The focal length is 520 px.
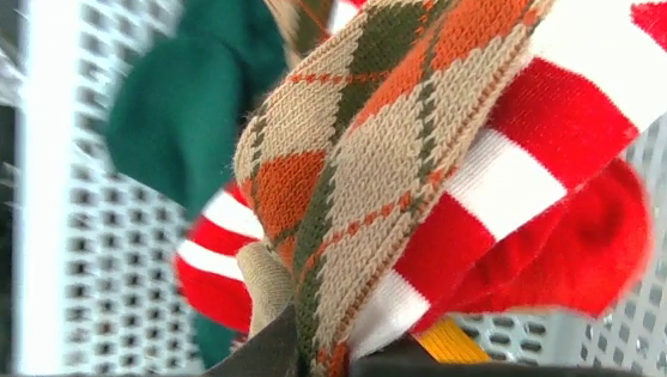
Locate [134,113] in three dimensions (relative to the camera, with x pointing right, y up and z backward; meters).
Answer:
(-0.083, 0.031, -0.227)

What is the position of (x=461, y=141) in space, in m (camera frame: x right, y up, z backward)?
(0.019, 0.007, -0.075)

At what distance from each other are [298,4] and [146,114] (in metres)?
0.08

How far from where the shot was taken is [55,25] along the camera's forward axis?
0.20 m

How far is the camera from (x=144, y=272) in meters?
0.25

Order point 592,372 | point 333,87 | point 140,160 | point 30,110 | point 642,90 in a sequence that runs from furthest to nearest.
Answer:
point 140,160 → point 30,110 → point 333,87 → point 642,90 → point 592,372

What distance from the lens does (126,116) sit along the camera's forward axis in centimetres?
22.6

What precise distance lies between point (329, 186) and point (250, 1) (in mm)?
147

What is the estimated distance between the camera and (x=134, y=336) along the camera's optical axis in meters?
0.26

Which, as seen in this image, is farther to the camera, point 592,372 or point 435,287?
point 435,287

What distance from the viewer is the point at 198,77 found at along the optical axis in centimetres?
22.2

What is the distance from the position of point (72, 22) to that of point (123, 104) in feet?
0.12

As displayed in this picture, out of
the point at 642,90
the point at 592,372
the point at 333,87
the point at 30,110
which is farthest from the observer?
the point at 30,110

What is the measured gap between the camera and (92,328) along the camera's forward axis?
0.769ft

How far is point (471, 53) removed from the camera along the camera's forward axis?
0.08 m

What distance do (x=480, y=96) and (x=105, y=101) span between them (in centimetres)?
19.2

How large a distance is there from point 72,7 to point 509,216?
0.19 metres

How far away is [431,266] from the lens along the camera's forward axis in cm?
8.1

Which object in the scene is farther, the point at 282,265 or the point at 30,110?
the point at 30,110

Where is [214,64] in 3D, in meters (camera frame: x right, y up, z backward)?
(-0.048, 0.050, -0.220)

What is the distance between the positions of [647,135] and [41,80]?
24.0 cm

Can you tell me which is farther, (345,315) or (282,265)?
(282,265)

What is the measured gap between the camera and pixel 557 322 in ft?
0.80
